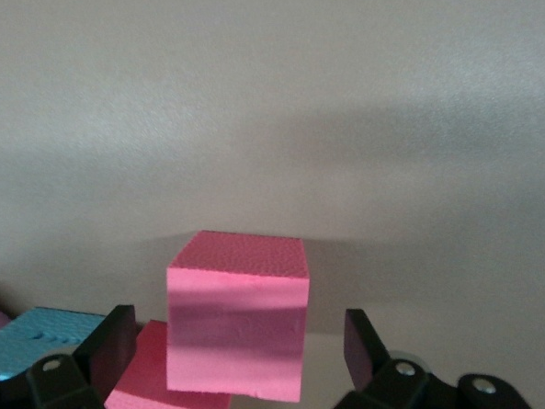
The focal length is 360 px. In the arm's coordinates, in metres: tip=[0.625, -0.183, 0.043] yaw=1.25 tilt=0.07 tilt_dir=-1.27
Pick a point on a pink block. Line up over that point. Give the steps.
Pink block: at (238, 312)
Going straight down, the gripper lands at: (240, 327)
Offset right in the image ≈ 0.001 m
Offset up in the image ≈ 0.013 m
Image right, in the arm's axes = (cos(yaw), sin(yaw)) = (cos(1.25), sin(1.25)) = (0.315, 0.949)
Image up, in the arm's axes = (-sin(yaw), cos(yaw)) = (-0.949, 0.315)
Move = offset right × image right + offset up × image up = 0.001 × (0.315, 0.949) + 0.013 × (-0.949, 0.315) = (-0.012, 0.005) m
Goal = tip + move = (0.625, -0.183) + (-0.012, 0.005) = (0.613, -0.178) m
Length of the move = √((-0.012)² + 0.005²) = 0.013 m
Lined up to begin with (within 0.02 m)? 0.013 < 0.02, so yes
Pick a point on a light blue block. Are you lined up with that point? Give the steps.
Light blue block: at (29, 332)
Going straight down, the gripper lands at: (240, 327)
Offset right in the image ≈ -0.123 m
Offset up in the image ≈ -0.019 m
Image right, in the arm's axes = (cos(yaw), sin(yaw)) = (cos(1.25), sin(1.25)) = (0.315, 0.949)
Image up, in the arm's axes = (-sin(yaw), cos(yaw)) = (-0.949, 0.315)
Move = offset right × image right + offset up × image up = -0.123 × (0.315, 0.949) + (-0.019) × (-0.949, 0.315) = (-0.021, -0.123) m
Goal = tip + move = (0.625, -0.183) + (-0.021, -0.123) = (0.604, -0.306) m
Length of the move = √((-0.021)² + (-0.123)²) = 0.125 m
Lined up (within 0.02 m)? 0.125 ≥ 0.02, so no
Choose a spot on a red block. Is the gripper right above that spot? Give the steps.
Red block: at (144, 382)
Going straight down, the gripper lands at: (240, 327)
Offset right in the image ≈ -0.047 m
Offset up in the image ≈ -0.029 m
Image right, in the arm's axes = (cos(yaw), sin(yaw)) = (cos(1.25), sin(1.25)) = (0.315, 0.949)
Image up, in the arm's axes = (-sin(yaw), cos(yaw)) = (-0.949, 0.315)
Move = offset right × image right + offset up × image up = -0.047 × (0.315, 0.949) + (-0.029) × (-0.949, 0.315) = (0.013, -0.054) m
Goal = tip + move = (0.625, -0.183) + (0.013, -0.054) = (0.638, -0.237) m
Length of the move = √(0.013² + (-0.054)²) = 0.056 m
Lined up (within 0.02 m)? 0.056 ≥ 0.02, so no
